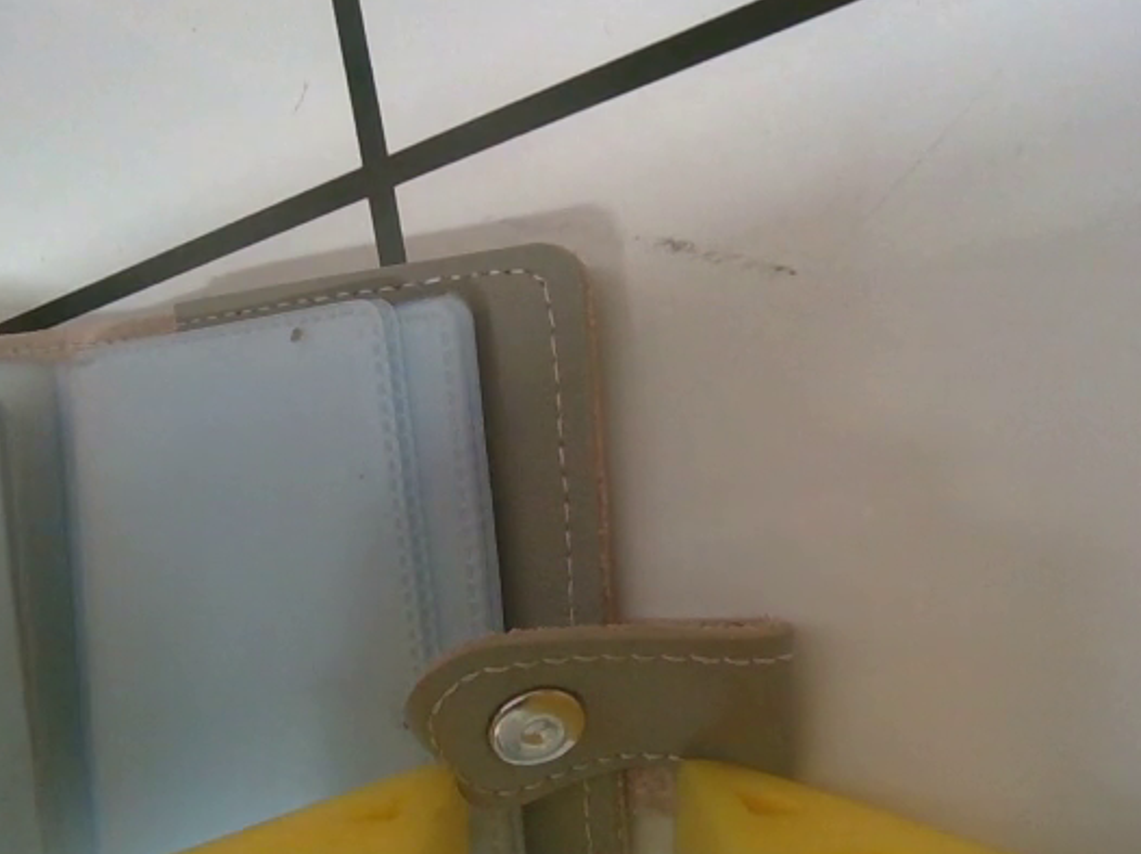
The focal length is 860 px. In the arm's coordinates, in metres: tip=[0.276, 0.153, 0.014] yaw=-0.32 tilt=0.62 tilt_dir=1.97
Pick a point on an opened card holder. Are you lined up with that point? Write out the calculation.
Opened card holder: at (274, 592)
Spot straight below the gripper: (573, 808)
Gap right in the image ≈ -0.034 m
Gap up in the image ≈ 0.023 m
Image right, in the arm's axes = (cos(yaw), sin(yaw)) = (cos(-0.32), sin(-0.32)) = (0.949, -0.315)
Image up, in the arm's axes = (-sin(yaw), cos(yaw)) = (0.315, 0.949)
Move = gap right × image right + gap up × image up = -0.034 × (0.949, -0.315) + 0.023 × (0.315, 0.949) = (-0.025, 0.033) m
New position = tip + move = (0.276, 0.153) + (-0.025, 0.033) = (0.251, 0.186) m
Distance to move = √((-0.025)² + 0.033²) = 0.041 m
Lined up (within 0.02 m)? 0.041 ≥ 0.02, so no
